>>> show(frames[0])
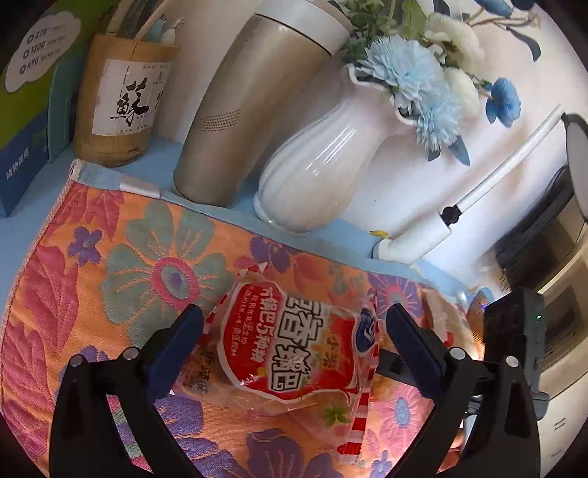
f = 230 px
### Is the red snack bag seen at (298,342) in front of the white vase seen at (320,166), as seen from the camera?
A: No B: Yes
B

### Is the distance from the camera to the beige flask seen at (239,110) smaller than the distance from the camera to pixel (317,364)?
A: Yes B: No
B

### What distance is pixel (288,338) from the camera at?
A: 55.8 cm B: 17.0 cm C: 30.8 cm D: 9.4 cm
D

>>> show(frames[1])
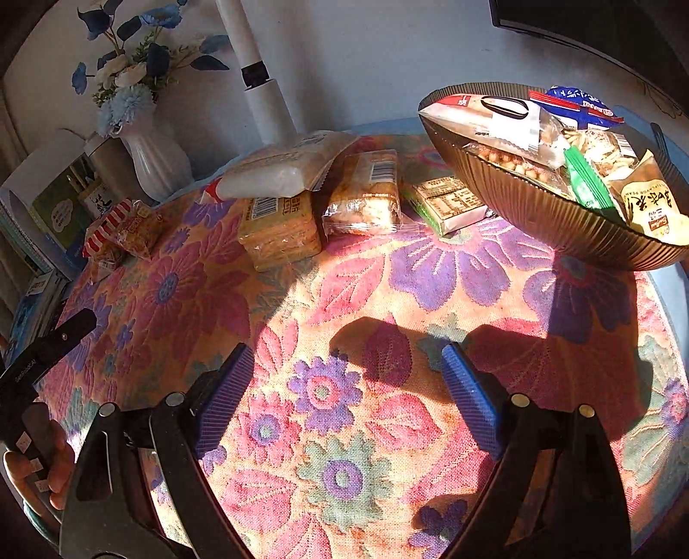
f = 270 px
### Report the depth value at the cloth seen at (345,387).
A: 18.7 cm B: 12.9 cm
B

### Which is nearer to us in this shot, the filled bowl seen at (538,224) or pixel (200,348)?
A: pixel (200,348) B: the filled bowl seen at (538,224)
B

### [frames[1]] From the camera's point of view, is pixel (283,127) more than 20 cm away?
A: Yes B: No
A

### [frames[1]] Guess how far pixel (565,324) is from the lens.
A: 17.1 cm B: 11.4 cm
B

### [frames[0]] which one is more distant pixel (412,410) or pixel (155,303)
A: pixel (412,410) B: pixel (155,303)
A

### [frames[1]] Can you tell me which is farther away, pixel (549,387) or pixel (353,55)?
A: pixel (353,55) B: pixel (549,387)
A

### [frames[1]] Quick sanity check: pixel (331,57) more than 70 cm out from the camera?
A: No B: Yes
A

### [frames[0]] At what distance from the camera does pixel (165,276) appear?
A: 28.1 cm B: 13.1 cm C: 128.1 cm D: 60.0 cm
B

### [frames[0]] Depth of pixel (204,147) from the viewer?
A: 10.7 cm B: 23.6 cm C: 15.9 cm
C

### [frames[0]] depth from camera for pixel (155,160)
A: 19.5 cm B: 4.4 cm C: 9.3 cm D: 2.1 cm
A

